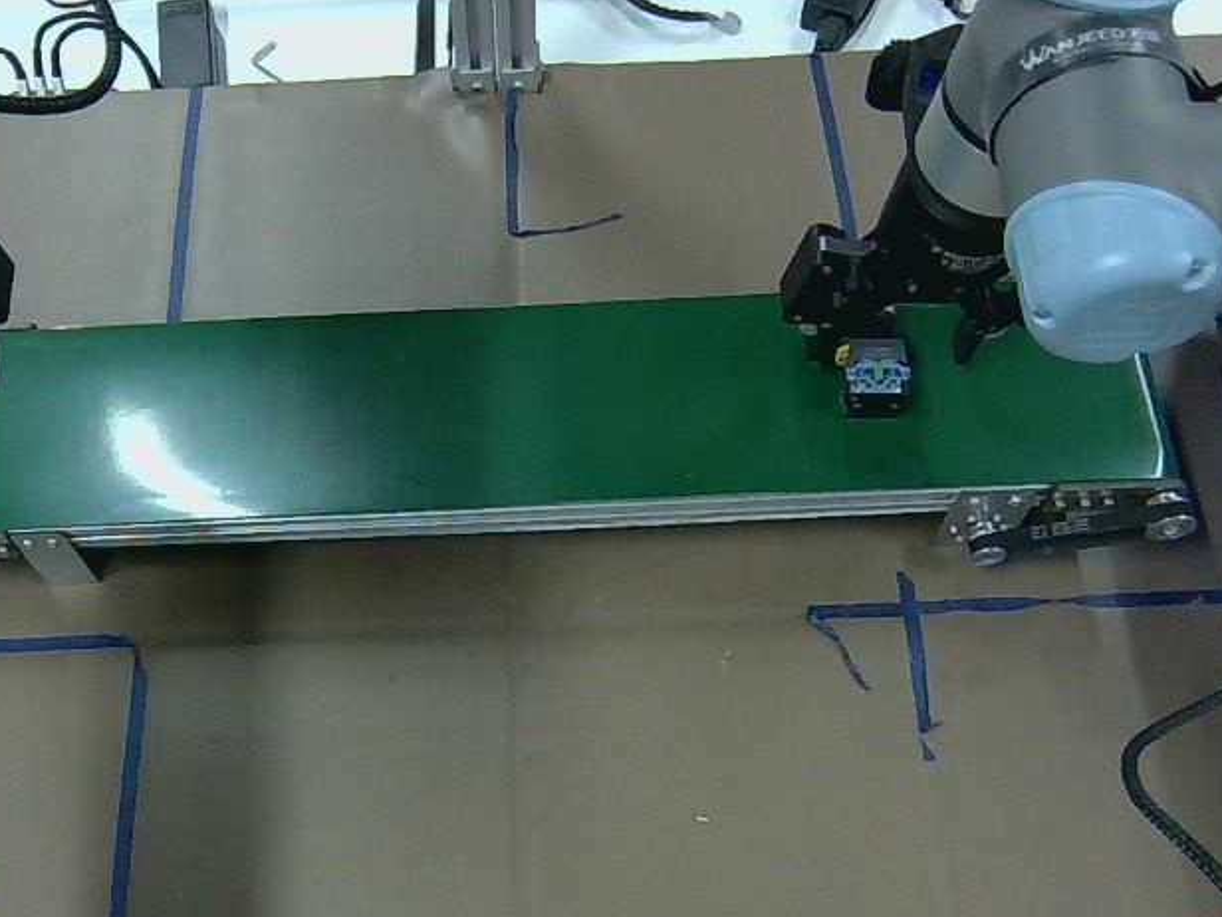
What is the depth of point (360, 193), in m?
1.041
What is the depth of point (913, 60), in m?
0.716
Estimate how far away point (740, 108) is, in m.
1.049
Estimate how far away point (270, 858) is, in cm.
83.1
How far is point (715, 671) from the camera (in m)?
0.865
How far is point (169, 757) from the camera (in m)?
0.863
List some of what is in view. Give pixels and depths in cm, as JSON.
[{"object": "black power adapter", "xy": [193, 46], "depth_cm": 120.8}]
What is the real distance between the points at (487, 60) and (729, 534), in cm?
42.6
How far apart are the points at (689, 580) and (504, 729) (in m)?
0.156
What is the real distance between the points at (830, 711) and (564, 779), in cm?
17.0
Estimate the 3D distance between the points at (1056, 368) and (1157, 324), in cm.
33.2
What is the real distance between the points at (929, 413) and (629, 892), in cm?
34.8
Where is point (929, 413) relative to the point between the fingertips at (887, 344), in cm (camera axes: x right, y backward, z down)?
2.9, -1.1, 4.1
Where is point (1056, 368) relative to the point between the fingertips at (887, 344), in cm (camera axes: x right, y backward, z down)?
11.0, -1.7, 1.1
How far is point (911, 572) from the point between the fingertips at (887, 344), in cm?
14.5
